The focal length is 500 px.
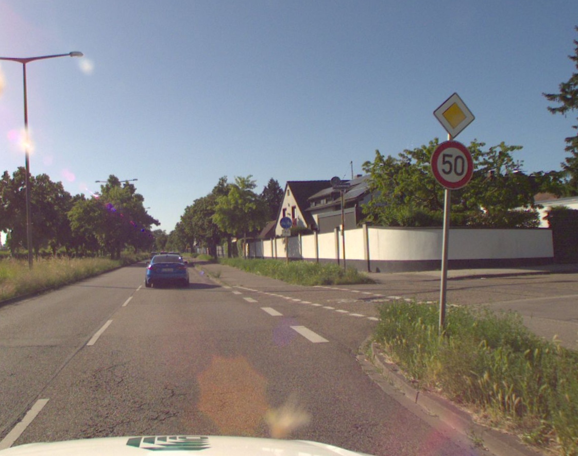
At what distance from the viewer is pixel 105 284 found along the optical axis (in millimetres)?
22899

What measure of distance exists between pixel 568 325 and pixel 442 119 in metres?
3.87

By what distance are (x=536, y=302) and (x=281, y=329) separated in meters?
5.29

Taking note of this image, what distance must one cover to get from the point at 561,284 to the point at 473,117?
8742 mm

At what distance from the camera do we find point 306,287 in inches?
703

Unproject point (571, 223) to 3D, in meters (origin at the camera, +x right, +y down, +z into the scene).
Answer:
(9.51, -0.10, 20.94)

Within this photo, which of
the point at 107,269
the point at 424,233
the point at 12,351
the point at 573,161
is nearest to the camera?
the point at 12,351

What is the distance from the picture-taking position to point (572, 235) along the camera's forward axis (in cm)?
2090

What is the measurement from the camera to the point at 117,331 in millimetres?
8803

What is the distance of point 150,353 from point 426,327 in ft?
11.8

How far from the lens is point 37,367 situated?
593cm

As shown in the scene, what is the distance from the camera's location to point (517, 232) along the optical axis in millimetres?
20426

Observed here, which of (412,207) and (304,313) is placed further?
(412,207)

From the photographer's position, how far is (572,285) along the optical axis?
555 inches

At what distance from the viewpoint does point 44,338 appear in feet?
25.8

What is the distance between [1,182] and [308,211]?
44682mm

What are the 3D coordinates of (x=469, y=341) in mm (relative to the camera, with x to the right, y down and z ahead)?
(1641, 1093, 5407)

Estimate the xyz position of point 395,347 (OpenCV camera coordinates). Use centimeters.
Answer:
(114, 137, 626)

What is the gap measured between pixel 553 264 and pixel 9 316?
18322 mm

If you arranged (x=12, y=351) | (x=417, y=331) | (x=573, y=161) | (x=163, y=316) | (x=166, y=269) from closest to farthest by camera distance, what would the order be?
(x=417, y=331), (x=12, y=351), (x=163, y=316), (x=166, y=269), (x=573, y=161)

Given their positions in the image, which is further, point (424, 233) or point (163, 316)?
point (424, 233)

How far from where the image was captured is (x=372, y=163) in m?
24.7

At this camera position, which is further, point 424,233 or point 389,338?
point 424,233
